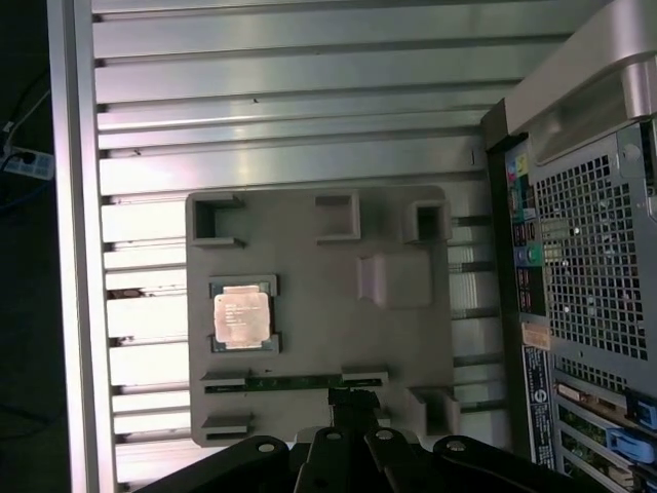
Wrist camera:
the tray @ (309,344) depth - 336 millimetres
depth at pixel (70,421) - 330 millimetres
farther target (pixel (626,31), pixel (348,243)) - pixel (348,243)
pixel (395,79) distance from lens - 353 millimetres
